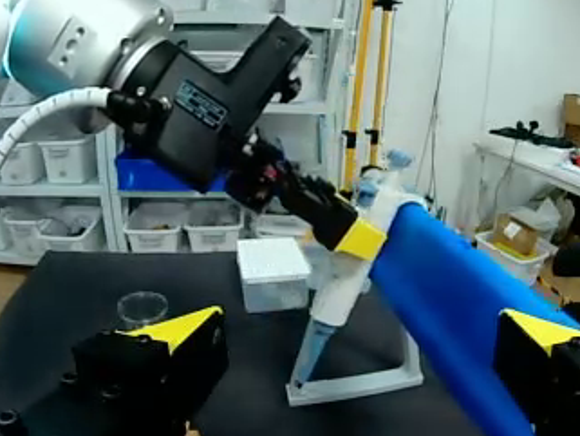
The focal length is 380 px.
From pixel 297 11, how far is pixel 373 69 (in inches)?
30.34

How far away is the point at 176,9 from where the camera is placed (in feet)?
5.047

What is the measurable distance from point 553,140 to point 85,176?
2.660m

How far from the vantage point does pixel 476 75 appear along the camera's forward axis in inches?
93.65

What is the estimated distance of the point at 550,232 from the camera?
2.286 metres

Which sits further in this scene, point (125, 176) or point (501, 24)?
point (501, 24)

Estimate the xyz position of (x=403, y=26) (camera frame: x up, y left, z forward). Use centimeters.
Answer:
(124.9, -70.8, 217.9)

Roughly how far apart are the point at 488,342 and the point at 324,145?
2159 mm

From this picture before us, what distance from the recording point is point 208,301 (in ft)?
1.991

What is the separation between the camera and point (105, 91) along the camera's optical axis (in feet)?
0.541

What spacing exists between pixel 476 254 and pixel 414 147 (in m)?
2.477

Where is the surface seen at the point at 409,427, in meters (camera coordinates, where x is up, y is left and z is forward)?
(-0.237, -0.120, 0.364)

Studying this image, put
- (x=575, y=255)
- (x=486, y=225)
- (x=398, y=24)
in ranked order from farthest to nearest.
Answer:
(x=486, y=225) → (x=398, y=24) → (x=575, y=255)

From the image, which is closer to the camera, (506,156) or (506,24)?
(506,156)

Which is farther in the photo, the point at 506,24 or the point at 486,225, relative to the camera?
the point at 486,225

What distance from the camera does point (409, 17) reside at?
7.077 ft

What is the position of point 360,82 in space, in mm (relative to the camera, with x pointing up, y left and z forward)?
(614, -308, 1631)

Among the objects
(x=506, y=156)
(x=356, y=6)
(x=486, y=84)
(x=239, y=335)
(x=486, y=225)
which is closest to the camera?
(x=239, y=335)

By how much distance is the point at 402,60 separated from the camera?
226.2cm

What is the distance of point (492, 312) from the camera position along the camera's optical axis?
15.6 cm

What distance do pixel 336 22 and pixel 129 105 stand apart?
1.700 meters

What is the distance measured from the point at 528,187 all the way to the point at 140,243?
9.566ft

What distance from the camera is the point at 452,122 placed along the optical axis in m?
2.483
